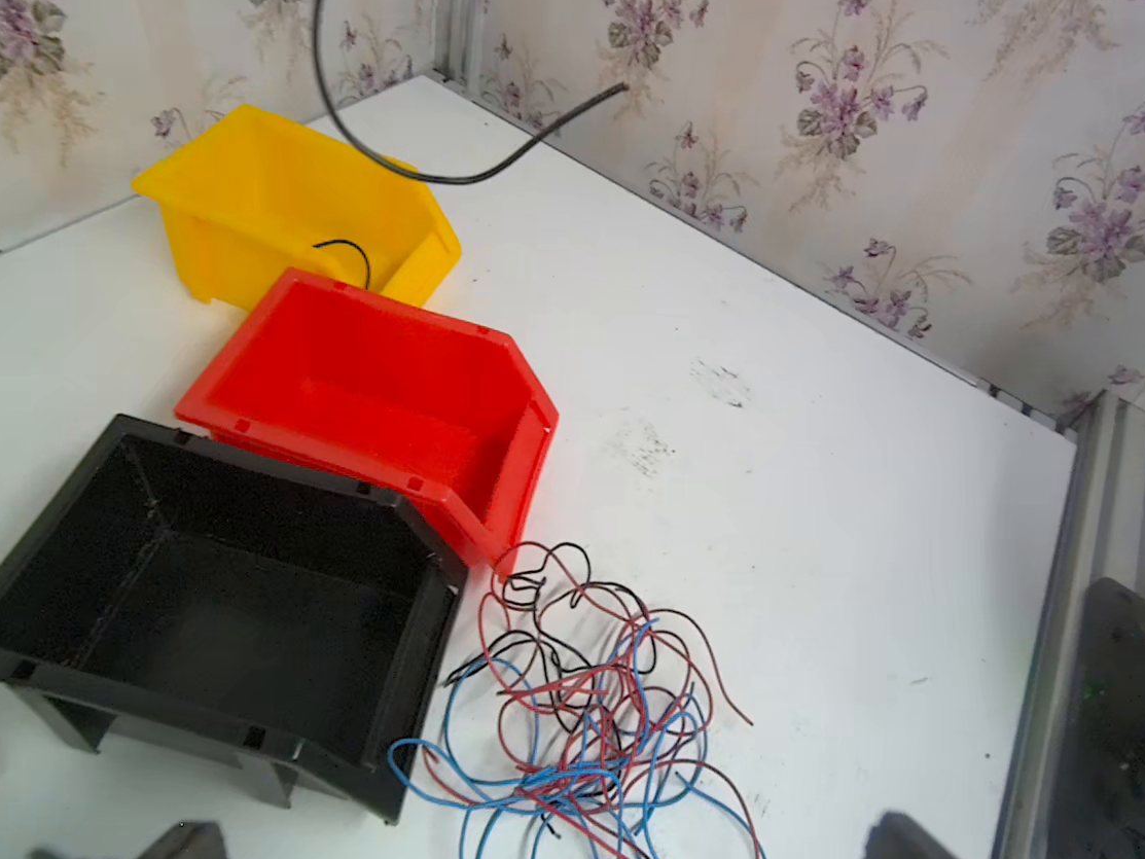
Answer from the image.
Please tell me the depth of the red plastic bin at x=355, y=385 as seen from the camera. Tell me briefly. -> Depth: 45.0 centimeters.
What's the z-distance of the black plastic bin at x=218, y=608 from the camera? Tell me briefly. -> Looks like 35.8 centimeters.
Distance between the black plastic bin at x=218, y=608 and the red plastic bin at x=355, y=385 please
Tell me briefly. -> Just about 15.6 centimeters.
How wide does the black plastic bin at x=218, y=608 measure? Tell me briefly. -> The black plastic bin at x=218, y=608: about 12.3 centimeters.
